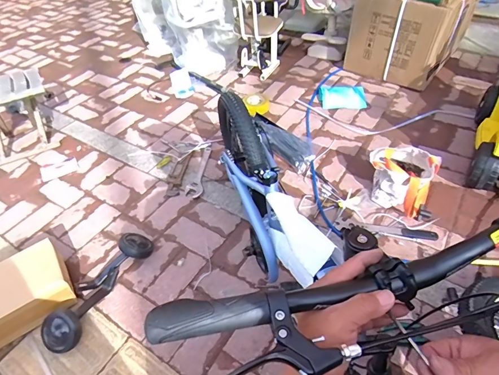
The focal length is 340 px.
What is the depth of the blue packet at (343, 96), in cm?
161.7
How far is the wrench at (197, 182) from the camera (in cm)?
136.4
